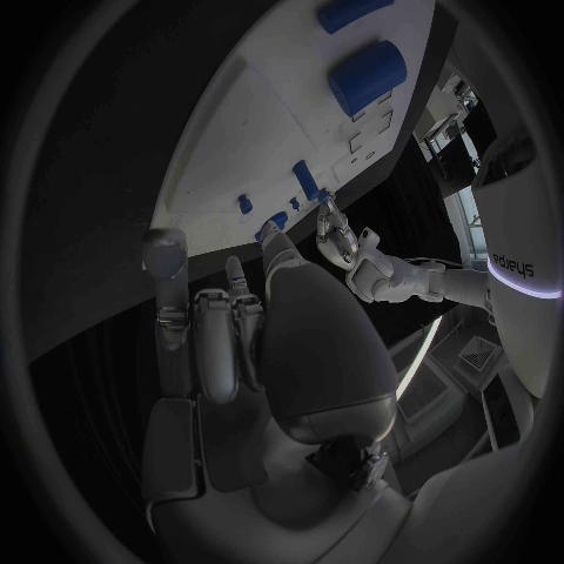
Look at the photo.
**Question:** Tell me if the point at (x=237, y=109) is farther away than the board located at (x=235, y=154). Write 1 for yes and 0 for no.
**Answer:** 0

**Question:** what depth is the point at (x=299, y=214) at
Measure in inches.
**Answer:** Roughly 15.3 in.

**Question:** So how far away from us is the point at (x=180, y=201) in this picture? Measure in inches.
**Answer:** Roughly 4.2 in.

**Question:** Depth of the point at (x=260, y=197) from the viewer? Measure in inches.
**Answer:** Roughly 7.3 in.

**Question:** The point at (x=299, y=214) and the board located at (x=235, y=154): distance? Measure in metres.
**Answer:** Roughly 0.307 m.

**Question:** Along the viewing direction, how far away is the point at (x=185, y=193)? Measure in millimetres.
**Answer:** Roughly 104 mm.

